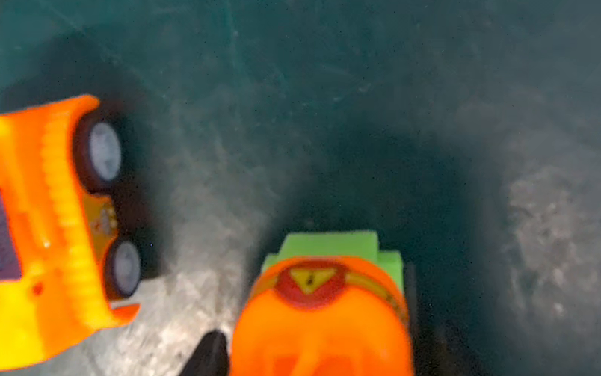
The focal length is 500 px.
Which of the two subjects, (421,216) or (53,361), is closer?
(421,216)

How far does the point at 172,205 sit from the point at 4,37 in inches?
1.97

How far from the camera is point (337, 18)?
0.309ft

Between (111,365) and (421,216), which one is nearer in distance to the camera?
(421,216)

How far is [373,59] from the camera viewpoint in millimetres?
95

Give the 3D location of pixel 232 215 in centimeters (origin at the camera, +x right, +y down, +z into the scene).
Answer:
(-1.4, 0.4, 10.8)

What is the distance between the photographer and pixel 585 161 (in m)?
0.093

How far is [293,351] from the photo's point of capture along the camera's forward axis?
7.7 centimetres

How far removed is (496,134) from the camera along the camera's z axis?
9.5cm

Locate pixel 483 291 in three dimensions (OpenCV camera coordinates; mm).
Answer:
(36, 18, 103)

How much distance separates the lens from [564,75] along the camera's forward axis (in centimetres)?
9.0

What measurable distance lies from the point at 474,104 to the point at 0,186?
0.085 metres

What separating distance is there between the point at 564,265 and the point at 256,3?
0.249 feet

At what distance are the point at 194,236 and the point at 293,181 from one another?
0.024 m

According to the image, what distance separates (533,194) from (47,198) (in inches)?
3.47

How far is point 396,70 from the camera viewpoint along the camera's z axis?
0.311ft

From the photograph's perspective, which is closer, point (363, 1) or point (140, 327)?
point (363, 1)

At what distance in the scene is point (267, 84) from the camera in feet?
0.328

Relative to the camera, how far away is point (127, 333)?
4.67 inches

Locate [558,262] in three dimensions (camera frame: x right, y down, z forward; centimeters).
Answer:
(4.9, 1.2, 9.9)

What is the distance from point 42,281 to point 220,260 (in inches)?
1.29
